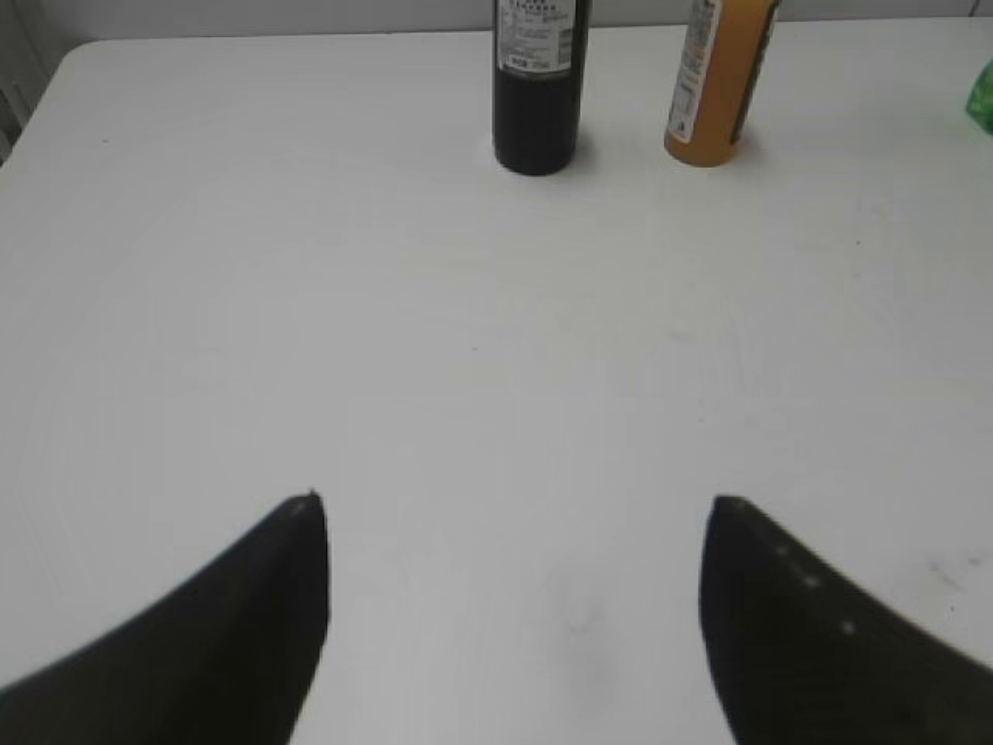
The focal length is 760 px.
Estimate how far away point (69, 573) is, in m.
0.33
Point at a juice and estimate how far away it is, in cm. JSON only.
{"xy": [540, 86], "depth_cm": 47.0}
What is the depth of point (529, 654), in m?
0.31
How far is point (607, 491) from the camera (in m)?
0.35
